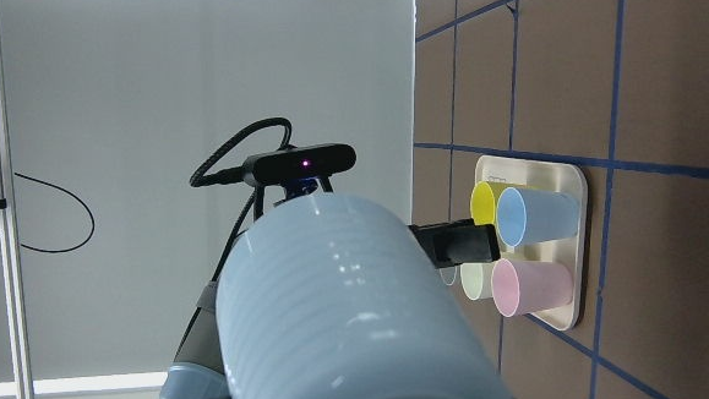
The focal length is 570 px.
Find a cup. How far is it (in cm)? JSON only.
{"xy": [525, 285], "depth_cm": 72.0}
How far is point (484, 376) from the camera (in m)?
0.110
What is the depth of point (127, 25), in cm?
213.7
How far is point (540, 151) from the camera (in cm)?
81.1
